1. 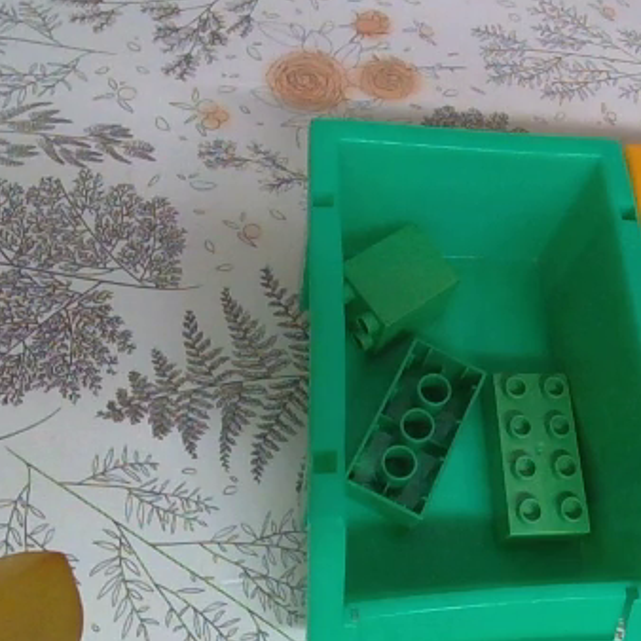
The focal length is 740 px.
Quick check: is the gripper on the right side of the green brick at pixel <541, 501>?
no
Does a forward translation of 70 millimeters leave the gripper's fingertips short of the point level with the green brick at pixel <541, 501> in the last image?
yes
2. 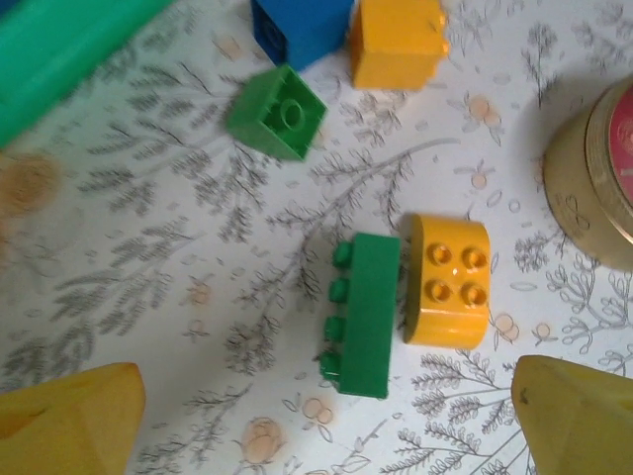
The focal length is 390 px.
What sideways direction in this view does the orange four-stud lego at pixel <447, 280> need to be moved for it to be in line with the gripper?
left
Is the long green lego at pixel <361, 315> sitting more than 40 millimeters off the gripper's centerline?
no
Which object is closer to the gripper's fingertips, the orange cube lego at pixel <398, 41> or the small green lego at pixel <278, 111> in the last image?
the small green lego
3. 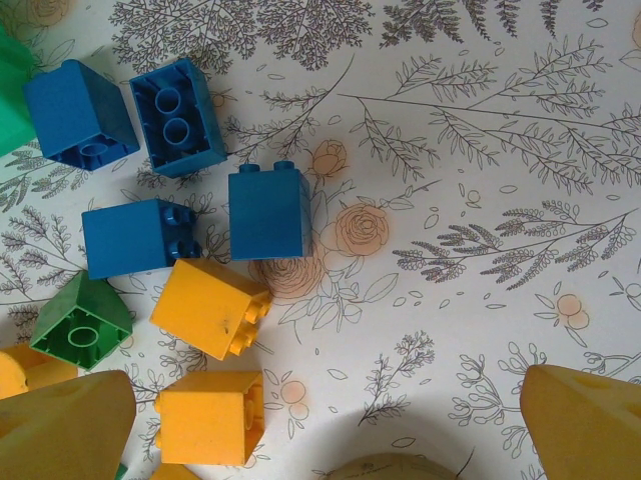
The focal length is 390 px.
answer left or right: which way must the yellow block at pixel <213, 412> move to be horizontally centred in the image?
right
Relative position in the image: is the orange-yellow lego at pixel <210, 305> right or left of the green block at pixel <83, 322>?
right
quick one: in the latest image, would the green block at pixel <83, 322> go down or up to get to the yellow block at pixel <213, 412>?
down
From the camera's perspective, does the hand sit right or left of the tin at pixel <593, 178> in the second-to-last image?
left
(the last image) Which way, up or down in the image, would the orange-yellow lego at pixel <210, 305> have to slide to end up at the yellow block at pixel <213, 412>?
down
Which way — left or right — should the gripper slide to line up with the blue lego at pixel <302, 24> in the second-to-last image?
left
